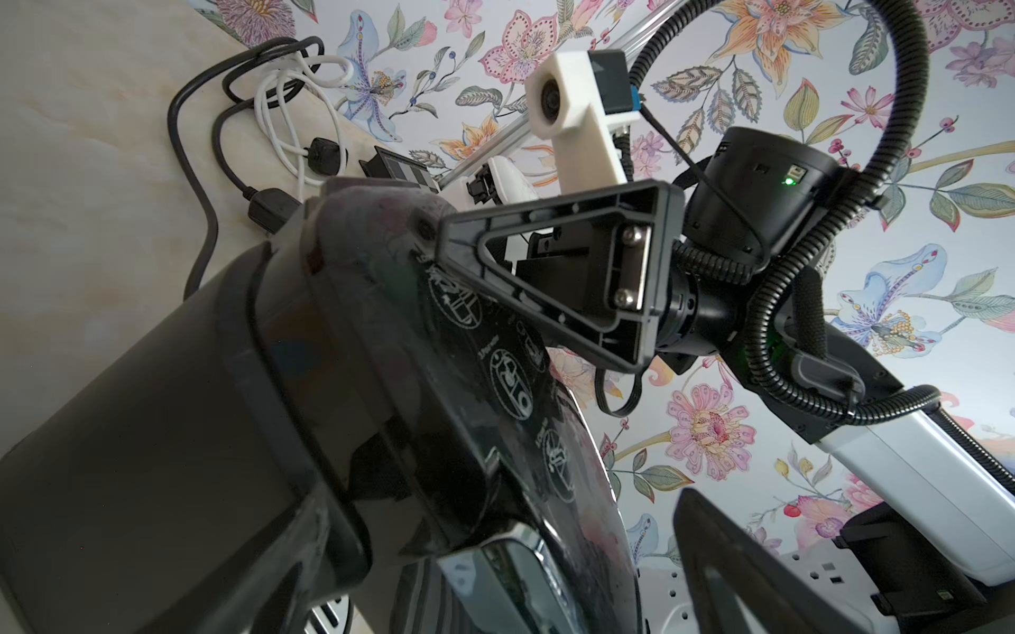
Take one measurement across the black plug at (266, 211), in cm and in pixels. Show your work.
Physical size ≈ 3.8 cm
Endpoints: (257, 223), (283, 191)
Apparent size = √((283 - 257)² + (223 - 191)²) = 41 px
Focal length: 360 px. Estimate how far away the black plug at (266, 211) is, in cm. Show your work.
Depth = focal length × physical size / apparent size = 360 × 3.8 / 41 = 33.4 cm
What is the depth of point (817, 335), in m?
0.189
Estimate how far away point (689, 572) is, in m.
0.090
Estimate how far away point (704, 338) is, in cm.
19.8
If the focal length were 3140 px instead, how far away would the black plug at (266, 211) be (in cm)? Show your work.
Depth = focal length × physical size / apparent size = 3140 × 3.8 / 41 = 291.0 cm
